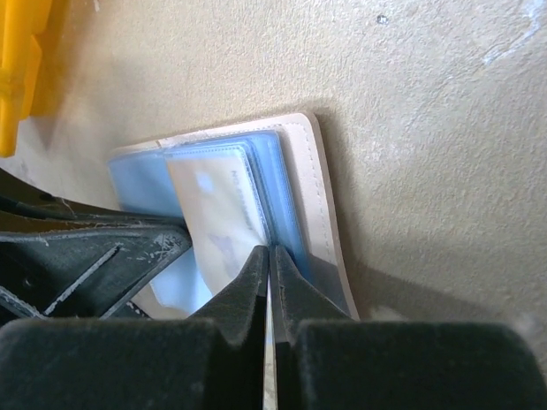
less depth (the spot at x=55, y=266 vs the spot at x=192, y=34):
The spot at x=192, y=34.
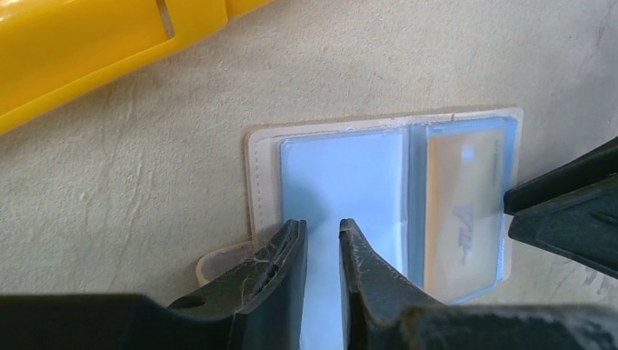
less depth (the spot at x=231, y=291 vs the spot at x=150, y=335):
The spot at x=150, y=335.
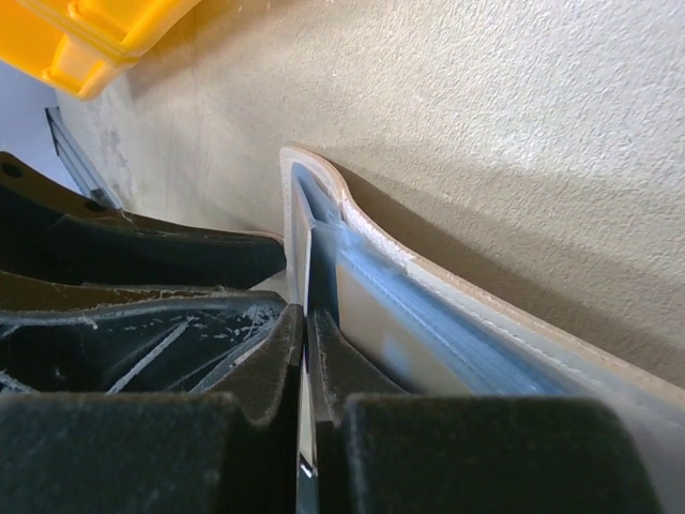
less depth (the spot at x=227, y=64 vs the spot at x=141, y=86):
The spot at x=227, y=64.
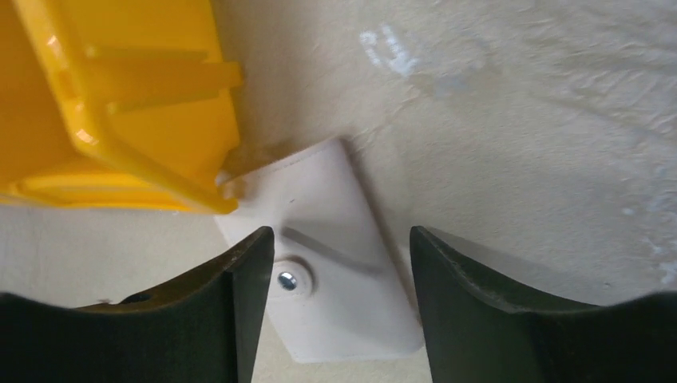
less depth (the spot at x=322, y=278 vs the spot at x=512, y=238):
The spot at x=512, y=238.
